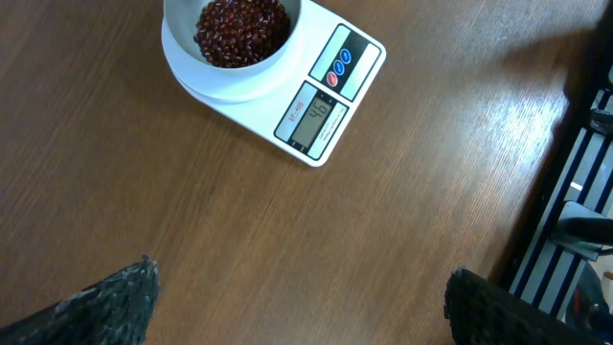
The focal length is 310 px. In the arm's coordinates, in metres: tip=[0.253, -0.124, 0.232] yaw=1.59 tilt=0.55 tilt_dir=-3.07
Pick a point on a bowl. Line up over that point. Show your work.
Bowl: pixel (175, 15)
Spot straight below the gripper: (312, 224)
Offset right in the picture ≈ -0.125 m
Offset up in the picture ≈ 0.191 m
Picture right, in the arm's axes = (cos(yaw), sin(yaw)) = (cos(1.59), sin(1.59)) = (-0.019, 1.000)
Picture up, in the arm's axes = (-sin(yaw), cos(yaw)) = (-1.000, -0.019)
Move = offset right * picture right + offset up * picture up = -0.125 * (-0.019, 1.000) + 0.191 * (-1.000, -0.019) = (-0.189, -0.129) m
Target = tip + move = (0.253, -0.124) + (-0.189, -0.129) = (0.064, -0.253) m
Length of the move = sqrt((-0.189)^2 + (-0.129)^2) = 0.229 m
Lined up before the move (within 0.02 m)? 0.229 >= 0.02, so no
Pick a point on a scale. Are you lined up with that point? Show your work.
Scale: pixel (292, 103)
Spot straight below the gripper: (312, 224)
Offset right in the picture ≈ -0.022 m
Offset up in the picture ≈ 0.126 m
Picture right, in the arm's axes = (cos(yaw), sin(yaw)) = (cos(1.59), sin(1.59)) = (-0.019, 1.000)
Picture up, in the arm's axes = (-sin(yaw), cos(yaw)) = (-1.000, -0.019)
Move = offset right * picture right + offset up * picture up = -0.022 * (-0.019, 1.000) + 0.126 * (-1.000, -0.019) = (-0.126, -0.024) m
Target = tip + move = (0.253, -0.124) + (-0.126, -0.024) = (0.127, -0.148) m
Length of the move = sqrt((-0.126)^2 + (-0.024)^2) = 0.128 m
Lined up (within 0.02 m)? 0.128 >= 0.02, so no
